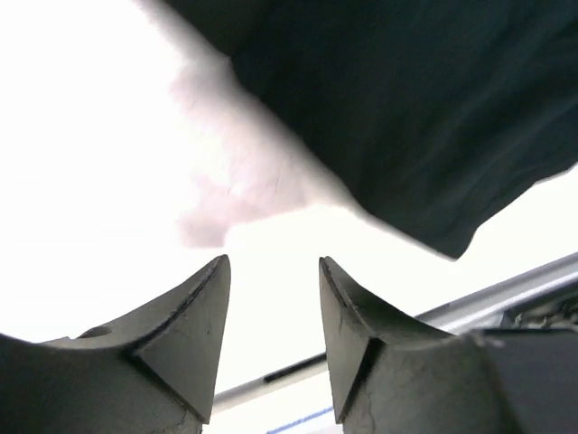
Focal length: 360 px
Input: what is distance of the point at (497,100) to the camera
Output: Roughly 0.146 metres.
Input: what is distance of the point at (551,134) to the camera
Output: Roughly 0.172 metres.
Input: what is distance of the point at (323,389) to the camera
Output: Roughly 0.284 metres.
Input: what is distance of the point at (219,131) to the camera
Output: Roughly 0.128 metres.
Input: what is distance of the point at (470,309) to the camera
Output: Roughly 0.270 metres.
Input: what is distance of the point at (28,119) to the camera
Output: Roughly 0.108 metres.
